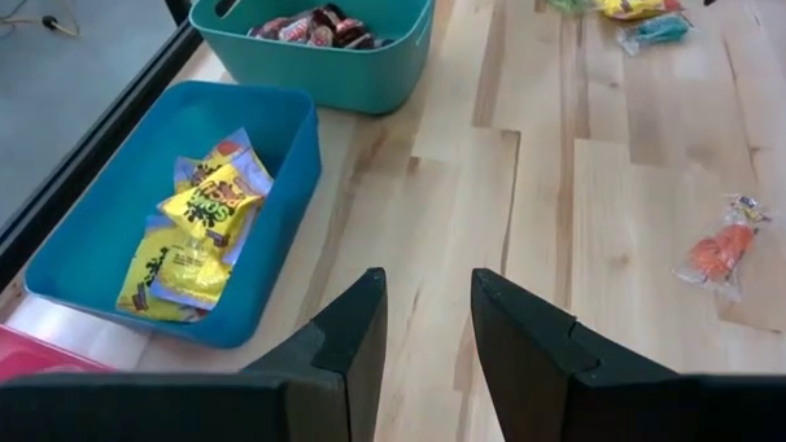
Prompt: If the image were mirrored left to right before planning, on which side, right or left, would the yellow packet at column 631, row 1 appear?
Response: left

Prompt: To slide the blue bin at column 78, row 267 away from the centre of the photo, which side of it should I push, right or left?
Response: right

